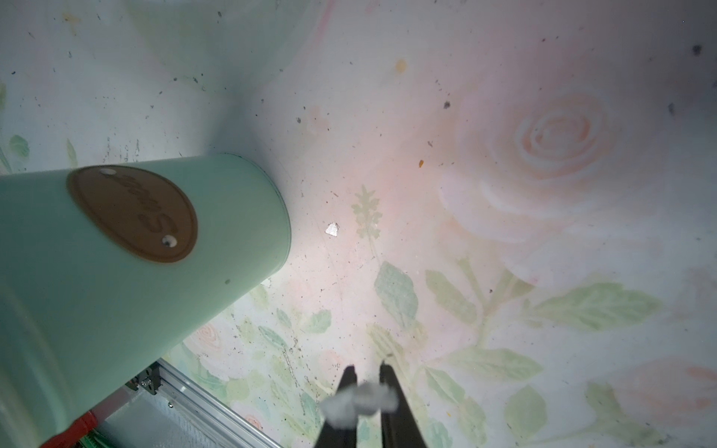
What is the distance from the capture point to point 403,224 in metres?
0.169

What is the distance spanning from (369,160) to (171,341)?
0.480 ft

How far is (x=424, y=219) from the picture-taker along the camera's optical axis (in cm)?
16.2

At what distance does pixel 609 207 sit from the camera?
0.127 meters

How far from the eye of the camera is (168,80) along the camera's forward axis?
20.2 centimetres

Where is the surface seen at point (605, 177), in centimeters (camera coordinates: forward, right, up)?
(12.4, 12.0, 2.6)

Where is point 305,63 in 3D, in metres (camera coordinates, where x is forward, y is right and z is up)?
(0.159, -0.035, 0.100)

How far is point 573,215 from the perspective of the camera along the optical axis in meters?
0.133

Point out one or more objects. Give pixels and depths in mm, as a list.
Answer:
- brown oval label [132, 212]: 116 mm

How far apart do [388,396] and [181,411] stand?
1.581 ft

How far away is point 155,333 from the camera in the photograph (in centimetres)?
11.9

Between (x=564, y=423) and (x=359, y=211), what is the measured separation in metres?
0.196

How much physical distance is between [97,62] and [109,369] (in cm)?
26.2

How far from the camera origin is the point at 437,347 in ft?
0.621

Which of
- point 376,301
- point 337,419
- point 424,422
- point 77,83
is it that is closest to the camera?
point 337,419

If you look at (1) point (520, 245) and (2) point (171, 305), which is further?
(1) point (520, 245)

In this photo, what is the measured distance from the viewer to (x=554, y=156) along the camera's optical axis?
12.8 cm

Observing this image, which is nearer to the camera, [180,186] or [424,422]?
[180,186]
